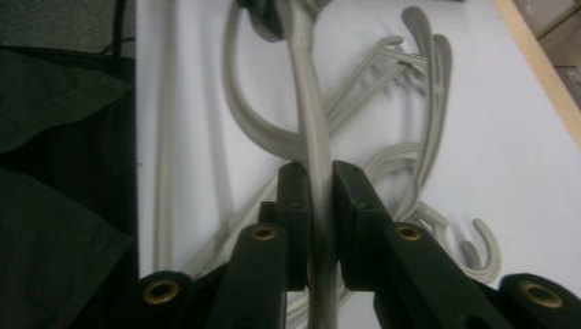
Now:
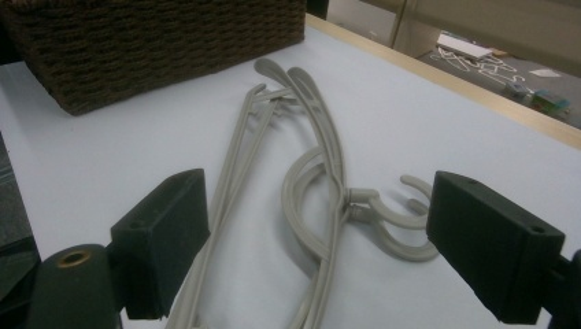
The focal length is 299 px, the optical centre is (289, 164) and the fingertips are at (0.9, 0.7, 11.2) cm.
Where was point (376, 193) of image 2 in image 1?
[445, 224]
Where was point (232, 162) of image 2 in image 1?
[332, 110]
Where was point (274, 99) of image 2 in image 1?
[403, 62]
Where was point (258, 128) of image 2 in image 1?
[372, 86]
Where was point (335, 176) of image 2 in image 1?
[418, 181]
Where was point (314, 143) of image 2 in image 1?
[416, 134]
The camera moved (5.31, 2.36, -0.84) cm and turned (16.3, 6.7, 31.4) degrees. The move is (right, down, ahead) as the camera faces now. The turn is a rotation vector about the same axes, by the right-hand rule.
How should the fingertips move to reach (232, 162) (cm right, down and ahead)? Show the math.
Match in image 1: (332, 110)
Lens distortion: small
With the camera's turn undone = (332, 110) rotated by (-16.3, -6.7, -31.4) degrees = (287, 187)
Parallax in x = 287 - 232 = 55 px
Pixels from centre = 287 - 289 = -2 px
Depth = (focal length · move right - pixels from centre · move ahead) / parallax = (299 · 5.31 - (-2) · (-0.84)) / 55 = (1587.69 - 1.68) / 55 = 1586.01 / 55 = 28.8 cm
Right of the camera = (x - centre x) · depth / focal length = (232 - 289) · 28.8 / 299 = -5.5 cm
Down from the camera = (y - centre y) · depth / focal length = (162 - 164) · 28.8 / 299 = -0.2 cm
Offset = (right, down, depth) - fingertips = (-5.5, -0.2, 28.8) - (0.9, 0.7, 11.2) = (-6.4, -0.9, 17.6) cm
Between the fingers? no
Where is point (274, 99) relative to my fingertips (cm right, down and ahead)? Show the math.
Match in image 1: (403, 62)
Lens distortion: small
With the camera's turn undone = (403, 62) rotated by (-16.3, -6.7, -31.4) degrees = (318, 118)
Parallax in x = 318 - 274 = 44 px
Pixels from centre = 318 - 289 = 29 px
Depth = (focal length · move right - pixels from centre · move ahead) / parallax = (299 · 5.31 - 29 · (-0.84)) / 44 = (1587.69 - (-24.36)) / 44 = 1612.05 / 44 = 36.6 cm
Right of the camera = (x - centre x) · depth / focal length = (274 - 289) · 36.6 / 299 = -1.8 cm
Down from the camera = (y - centre y) · depth / focal length = (99 - 164) · 36.6 / 299 = -8.0 cm
Offset = (right, down, depth) - fingertips = (-1.8, -8.0, 36.6) - (0.9, 0.7, 11.2) = (-2.7, -8.7, 25.4) cm
Between the fingers? no
